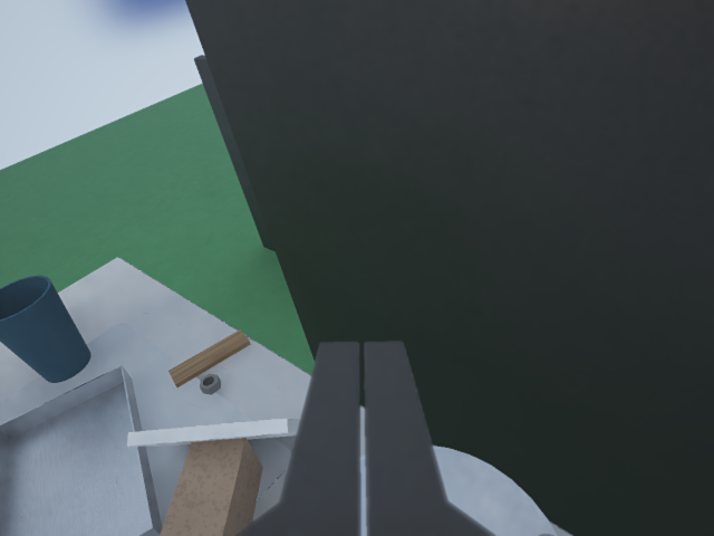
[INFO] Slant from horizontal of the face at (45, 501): 0°
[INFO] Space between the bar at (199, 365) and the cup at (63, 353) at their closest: 12 cm
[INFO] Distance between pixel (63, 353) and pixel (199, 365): 16 cm
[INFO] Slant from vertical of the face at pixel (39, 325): 6°
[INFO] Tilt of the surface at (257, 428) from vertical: 57°
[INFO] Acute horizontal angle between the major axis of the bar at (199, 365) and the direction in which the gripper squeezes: 35°
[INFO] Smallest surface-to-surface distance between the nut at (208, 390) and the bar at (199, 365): 2 cm
